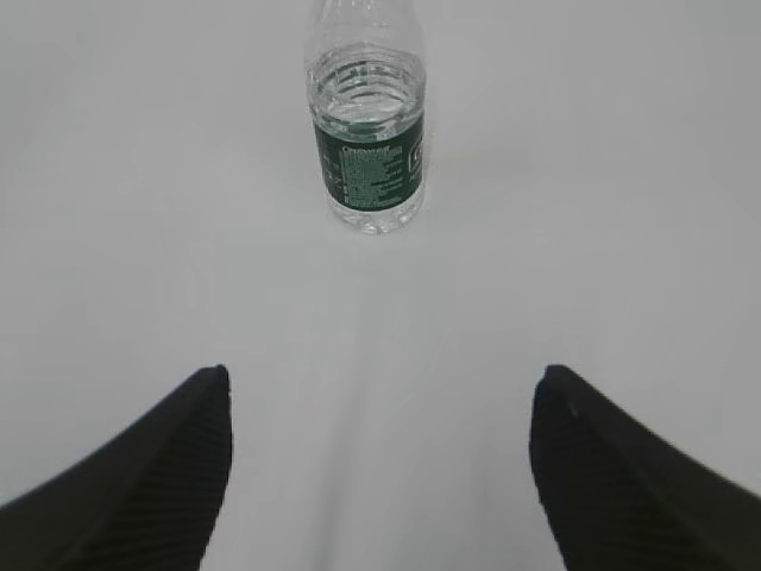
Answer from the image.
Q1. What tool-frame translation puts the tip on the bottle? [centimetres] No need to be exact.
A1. 0 cm to the left, 2 cm up, 18 cm forward

